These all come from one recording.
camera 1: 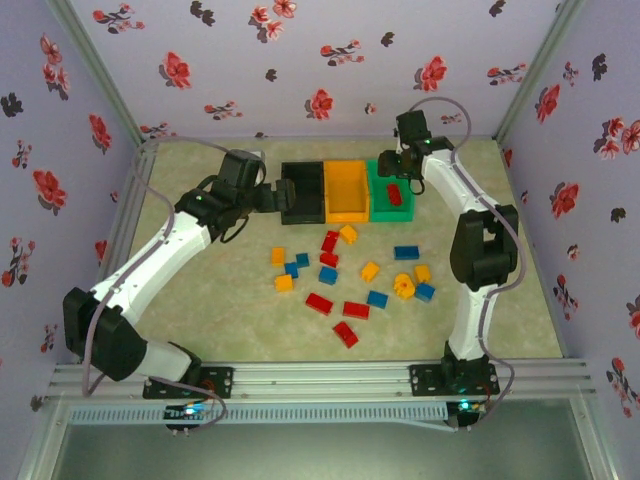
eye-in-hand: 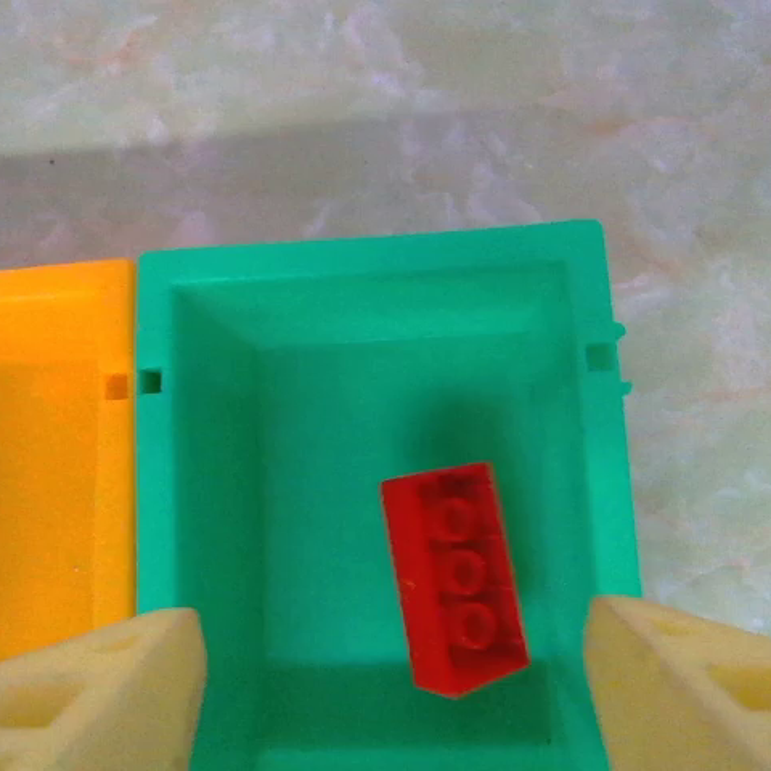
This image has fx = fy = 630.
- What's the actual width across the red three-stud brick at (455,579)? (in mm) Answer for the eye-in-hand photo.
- About 34 millimetres
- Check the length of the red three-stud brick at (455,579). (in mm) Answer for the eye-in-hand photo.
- About 62 millimetres
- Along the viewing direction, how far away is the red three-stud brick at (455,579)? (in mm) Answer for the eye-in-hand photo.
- About 184 millimetres
